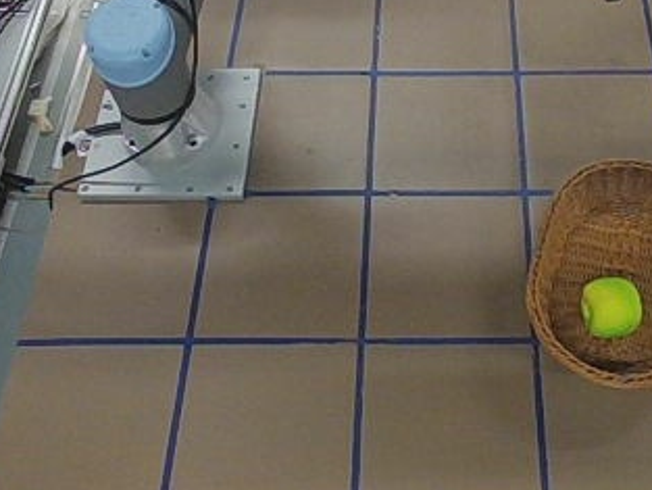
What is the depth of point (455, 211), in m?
1.165
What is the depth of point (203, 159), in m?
1.197
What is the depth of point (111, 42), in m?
1.023
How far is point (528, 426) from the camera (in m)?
1.003
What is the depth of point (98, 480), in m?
0.976
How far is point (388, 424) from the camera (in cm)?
100.7
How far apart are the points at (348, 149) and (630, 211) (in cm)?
45.0
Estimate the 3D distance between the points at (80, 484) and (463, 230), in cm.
61.6
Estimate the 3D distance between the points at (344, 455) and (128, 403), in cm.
30.3
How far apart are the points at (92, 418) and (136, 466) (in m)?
0.093
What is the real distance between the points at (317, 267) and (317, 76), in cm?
36.5
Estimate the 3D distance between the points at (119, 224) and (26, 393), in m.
0.270
